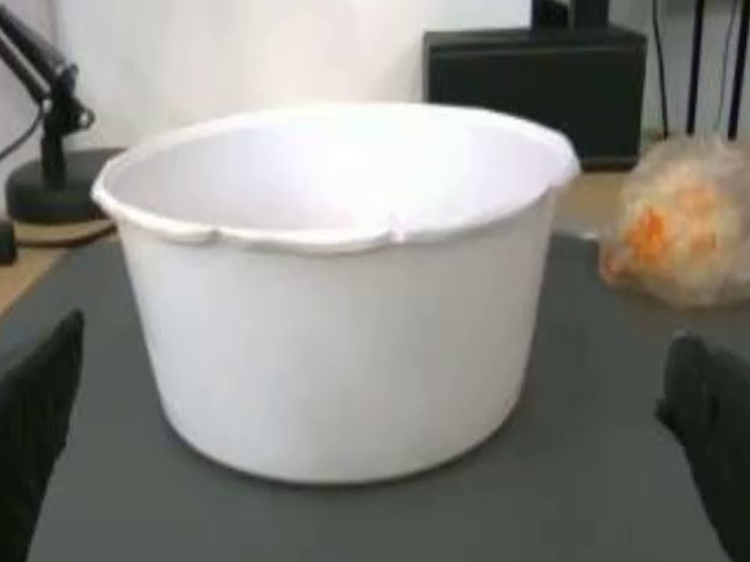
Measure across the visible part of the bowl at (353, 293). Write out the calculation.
Physical span ≈ 18.2 cm
Edge pixels: (134, 302), (541, 287)
Apparent span = √((541 - 134)² + (302 - 287)²) = 407 px
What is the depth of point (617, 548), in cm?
29.0
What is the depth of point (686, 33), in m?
2.653
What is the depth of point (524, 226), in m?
0.308
